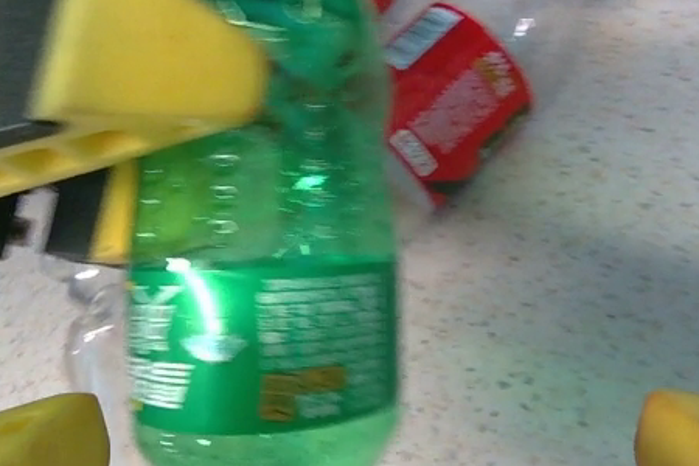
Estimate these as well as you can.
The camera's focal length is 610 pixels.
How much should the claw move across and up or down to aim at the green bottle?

left: 0.8 inches / up: 0.2 inches

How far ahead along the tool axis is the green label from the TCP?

about 1.0 inches

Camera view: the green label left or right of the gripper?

left

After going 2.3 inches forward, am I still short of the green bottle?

no

